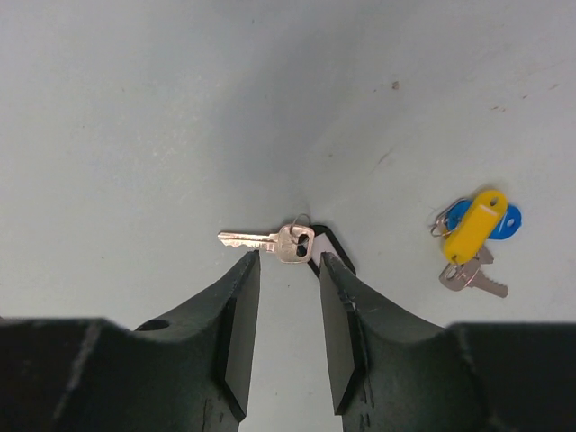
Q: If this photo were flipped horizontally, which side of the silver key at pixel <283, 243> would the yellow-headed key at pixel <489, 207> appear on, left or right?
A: Left
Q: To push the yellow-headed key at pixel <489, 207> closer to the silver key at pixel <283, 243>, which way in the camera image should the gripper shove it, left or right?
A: Left
